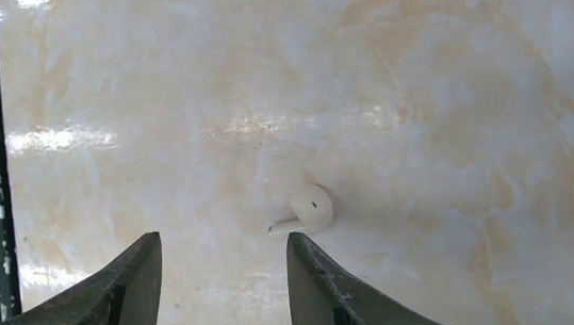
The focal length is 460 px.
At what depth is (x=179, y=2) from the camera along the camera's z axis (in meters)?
0.209

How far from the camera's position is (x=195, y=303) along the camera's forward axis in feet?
0.720

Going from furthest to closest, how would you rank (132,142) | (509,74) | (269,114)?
(132,142)
(269,114)
(509,74)

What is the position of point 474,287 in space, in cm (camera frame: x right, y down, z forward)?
(7.1, 4.8, 18.3)

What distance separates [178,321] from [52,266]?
83 millimetres

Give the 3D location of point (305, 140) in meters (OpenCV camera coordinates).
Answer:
(0.007, -0.009, 0.197)

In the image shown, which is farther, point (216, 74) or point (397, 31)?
point (216, 74)

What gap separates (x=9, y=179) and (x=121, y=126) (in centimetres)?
8.7

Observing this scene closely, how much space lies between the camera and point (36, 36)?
0.771 feet

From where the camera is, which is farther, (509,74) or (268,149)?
(268,149)

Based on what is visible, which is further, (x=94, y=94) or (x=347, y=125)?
(x=94, y=94)

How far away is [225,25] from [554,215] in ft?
0.488

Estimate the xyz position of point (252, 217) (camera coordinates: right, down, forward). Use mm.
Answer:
(-16, 25, 207)

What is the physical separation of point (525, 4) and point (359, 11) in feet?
0.187

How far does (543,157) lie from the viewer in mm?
173

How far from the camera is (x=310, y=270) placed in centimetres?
10.9

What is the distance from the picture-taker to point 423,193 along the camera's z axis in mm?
185

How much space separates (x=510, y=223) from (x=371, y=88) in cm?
7.2

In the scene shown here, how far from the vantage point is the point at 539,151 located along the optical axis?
173 millimetres

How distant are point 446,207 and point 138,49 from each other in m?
0.154

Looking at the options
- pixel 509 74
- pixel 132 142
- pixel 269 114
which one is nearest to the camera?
pixel 509 74

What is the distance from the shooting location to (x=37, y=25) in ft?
0.768

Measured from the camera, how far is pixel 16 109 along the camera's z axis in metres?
0.243
